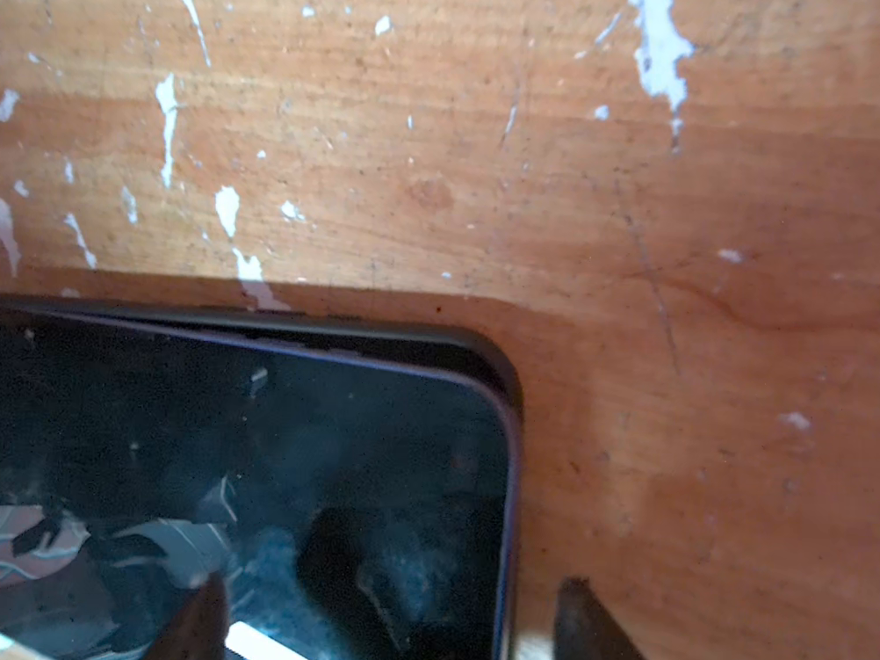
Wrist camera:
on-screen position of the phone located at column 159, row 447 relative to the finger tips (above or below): above
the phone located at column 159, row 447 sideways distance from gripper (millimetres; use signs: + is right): -46
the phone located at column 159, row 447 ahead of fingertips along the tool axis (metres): 0.033
